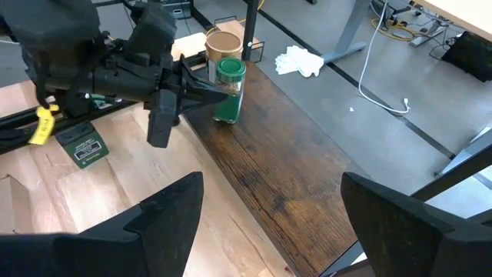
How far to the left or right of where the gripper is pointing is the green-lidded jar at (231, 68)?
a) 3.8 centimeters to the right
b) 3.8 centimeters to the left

b

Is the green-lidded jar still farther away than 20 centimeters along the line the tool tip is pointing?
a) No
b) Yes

b

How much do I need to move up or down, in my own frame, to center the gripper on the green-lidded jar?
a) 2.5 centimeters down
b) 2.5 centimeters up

b

